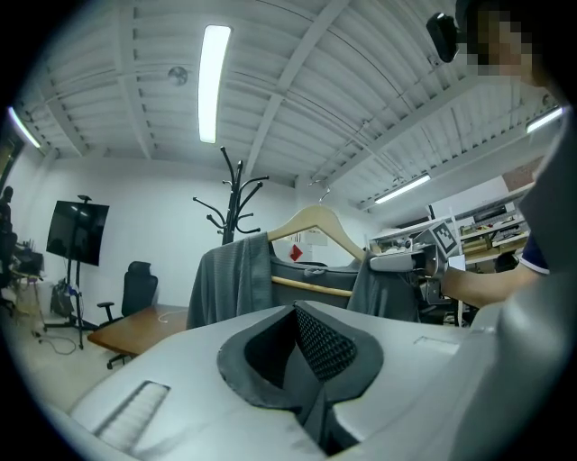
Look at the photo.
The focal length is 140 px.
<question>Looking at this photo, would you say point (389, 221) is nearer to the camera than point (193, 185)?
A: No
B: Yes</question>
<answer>A</answer>
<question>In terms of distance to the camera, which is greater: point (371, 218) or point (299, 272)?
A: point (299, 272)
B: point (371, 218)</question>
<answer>B</answer>
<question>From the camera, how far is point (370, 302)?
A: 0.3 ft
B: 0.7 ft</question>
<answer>B</answer>
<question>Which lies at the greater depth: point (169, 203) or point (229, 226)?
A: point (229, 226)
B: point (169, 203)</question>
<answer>B</answer>
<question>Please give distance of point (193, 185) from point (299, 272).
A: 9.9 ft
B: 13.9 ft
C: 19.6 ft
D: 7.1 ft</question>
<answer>D</answer>
